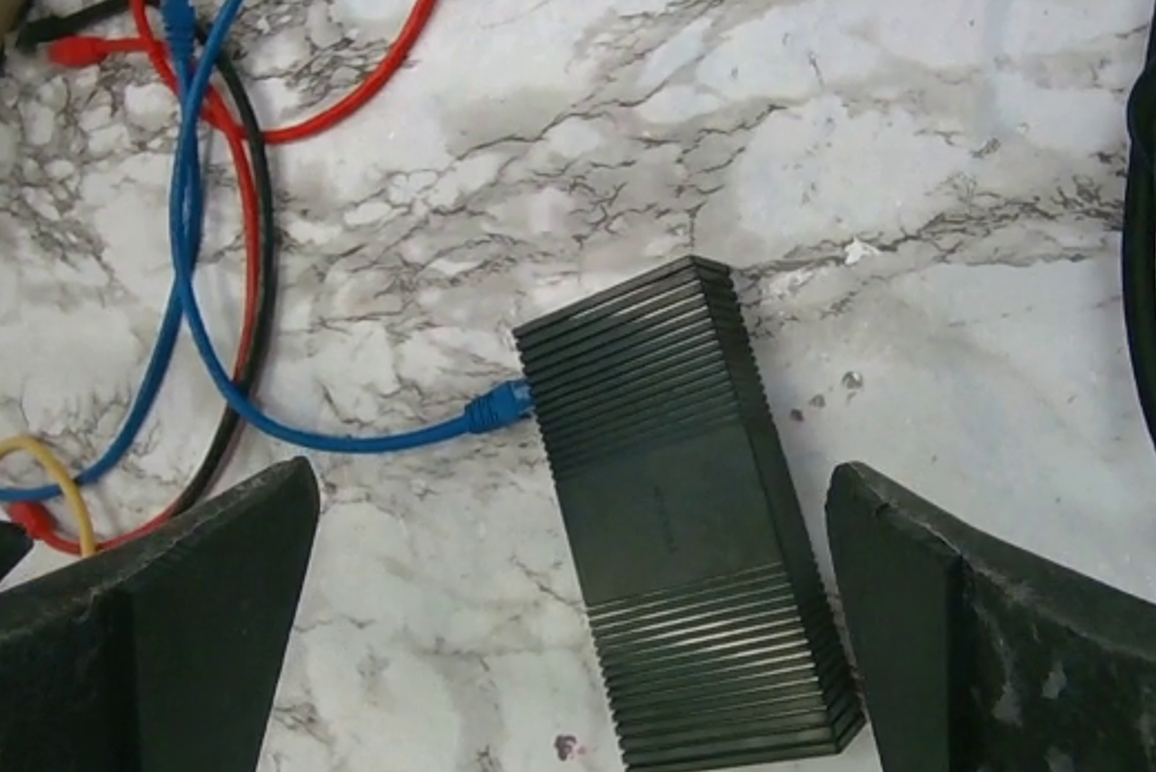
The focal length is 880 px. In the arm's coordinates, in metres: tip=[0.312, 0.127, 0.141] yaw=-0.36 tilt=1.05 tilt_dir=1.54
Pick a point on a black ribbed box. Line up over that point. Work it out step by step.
Black ribbed box: pixel (725, 672)
Spot straight below the gripper: (767, 469)
Offset right in the image ≈ -0.013 m
Offset up in the image ≈ -0.055 m
Image right, in the arm's axes = (cos(yaw), sin(yaw)) = (cos(-0.36), sin(-0.36)) = (0.936, -0.352)
Image up, in the arm's axes = (-sin(yaw), cos(yaw)) = (0.352, 0.936)
Move = offset right × image right + offset up × image up = -0.013 × (0.936, -0.352) + (-0.055) × (0.352, 0.936) = (-0.032, -0.047) m
Goal = tip + move = (0.312, 0.127) + (-0.032, -0.047) = (0.280, 0.080) m
Length of the move = √((-0.032)² + (-0.047)²) = 0.057 m
Lined up before the move (within 0.02 m)? 0.057 ≥ 0.02, so no
